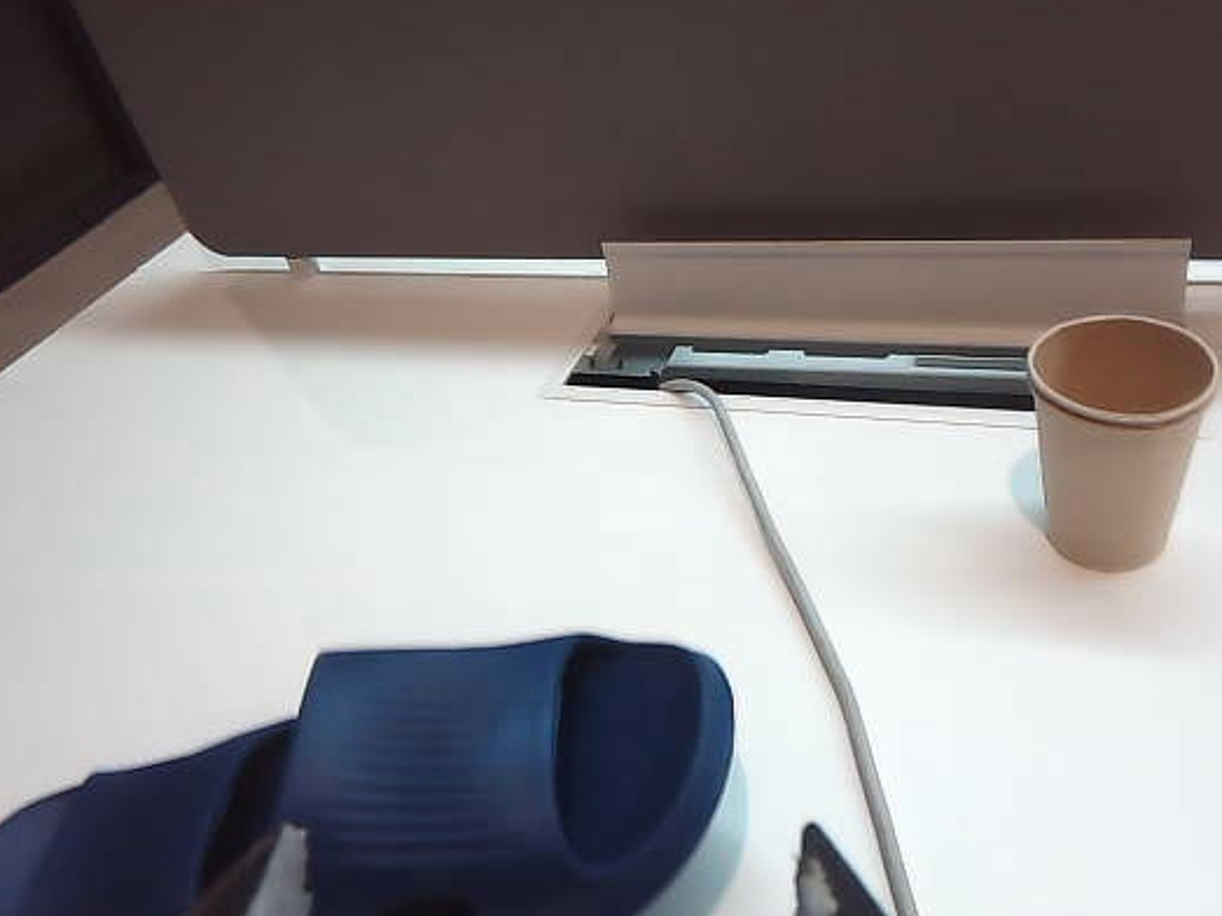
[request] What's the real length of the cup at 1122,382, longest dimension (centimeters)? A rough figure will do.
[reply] 11 centimeters
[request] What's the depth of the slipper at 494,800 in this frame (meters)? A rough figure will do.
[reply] 0.34 meters
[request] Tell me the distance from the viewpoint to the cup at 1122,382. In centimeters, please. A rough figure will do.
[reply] 49 centimeters
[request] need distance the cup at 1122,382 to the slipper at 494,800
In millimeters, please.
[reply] 337 millimeters
